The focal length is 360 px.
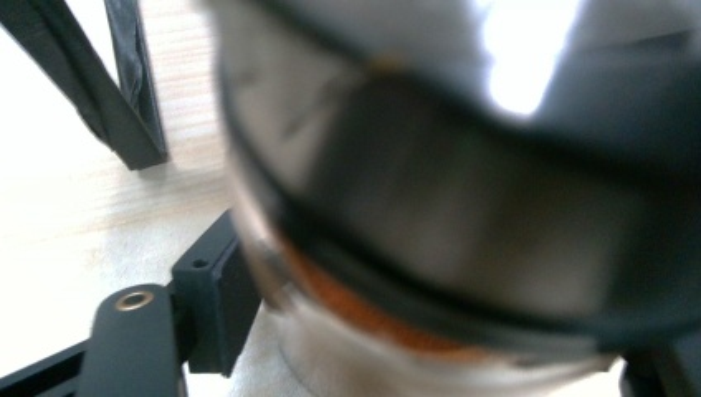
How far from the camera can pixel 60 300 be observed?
0.321 ft

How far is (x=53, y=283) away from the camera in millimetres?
110

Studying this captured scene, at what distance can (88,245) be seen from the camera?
118 millimetres

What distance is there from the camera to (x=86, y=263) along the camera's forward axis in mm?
106

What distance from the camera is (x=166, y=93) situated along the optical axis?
0.150m

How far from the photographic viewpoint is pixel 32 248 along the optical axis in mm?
115

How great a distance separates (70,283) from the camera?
0.342 feet
